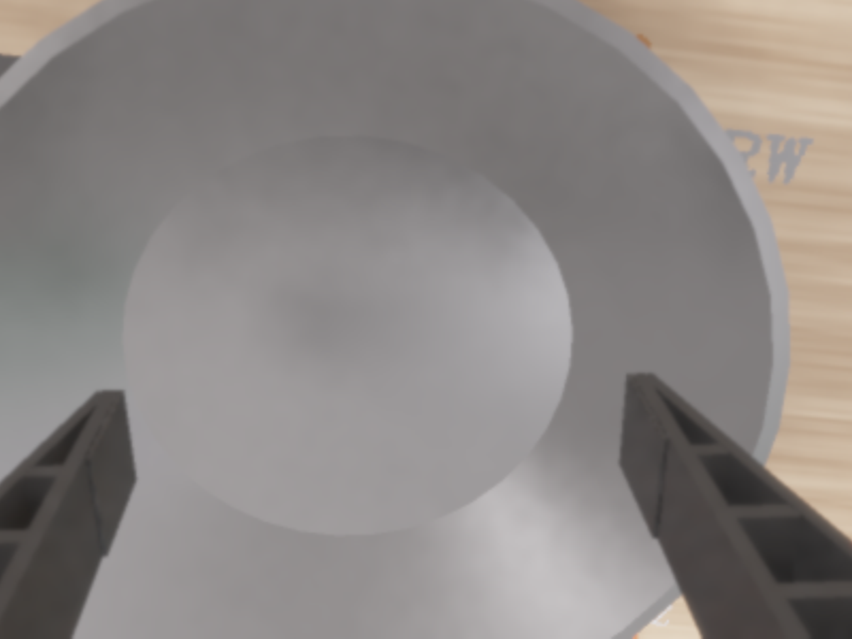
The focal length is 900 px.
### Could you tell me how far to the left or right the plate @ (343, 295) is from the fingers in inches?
0.2 inches left

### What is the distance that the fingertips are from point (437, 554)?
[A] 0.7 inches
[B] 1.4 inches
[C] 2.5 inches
C

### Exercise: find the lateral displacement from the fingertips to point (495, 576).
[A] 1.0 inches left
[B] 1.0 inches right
B

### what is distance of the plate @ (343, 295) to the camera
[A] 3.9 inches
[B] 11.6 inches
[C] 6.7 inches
C

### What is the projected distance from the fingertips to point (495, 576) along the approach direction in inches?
1.2 inches

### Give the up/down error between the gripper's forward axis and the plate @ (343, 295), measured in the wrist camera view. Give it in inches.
0.2 inches up

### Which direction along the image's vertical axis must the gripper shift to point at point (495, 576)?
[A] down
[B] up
A

